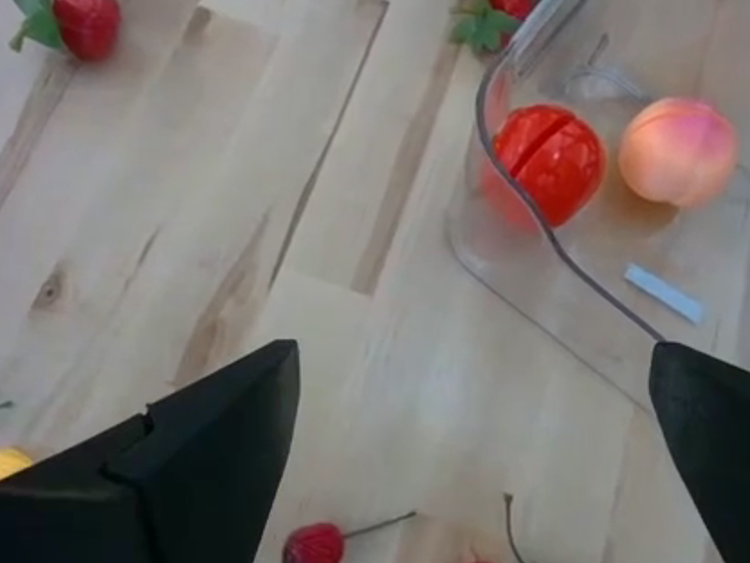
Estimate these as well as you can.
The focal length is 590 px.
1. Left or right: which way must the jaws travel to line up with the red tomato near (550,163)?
right
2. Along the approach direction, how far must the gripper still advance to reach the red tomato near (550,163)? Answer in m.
0.143 metres
